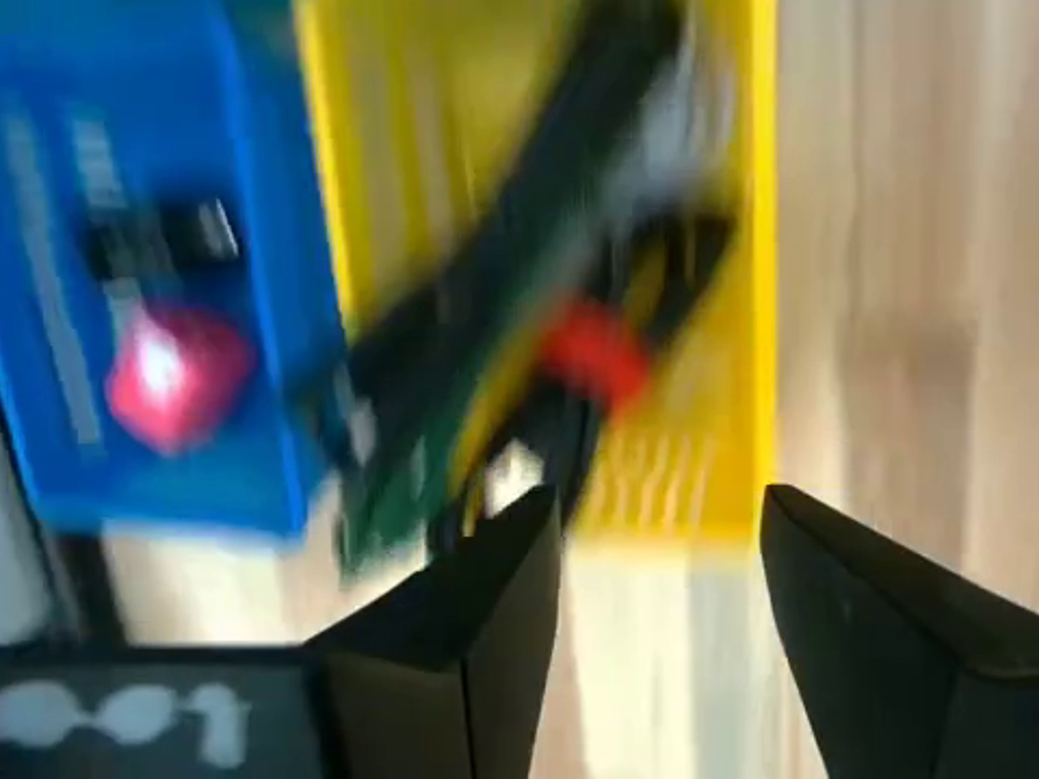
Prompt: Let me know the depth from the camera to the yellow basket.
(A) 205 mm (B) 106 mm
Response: (A) 205 mm

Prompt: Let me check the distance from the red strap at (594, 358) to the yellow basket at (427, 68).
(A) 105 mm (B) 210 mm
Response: (A) 105 mm

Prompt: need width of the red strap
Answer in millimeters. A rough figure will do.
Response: 27 mm

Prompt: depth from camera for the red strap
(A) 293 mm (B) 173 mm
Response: (B) 173 mm

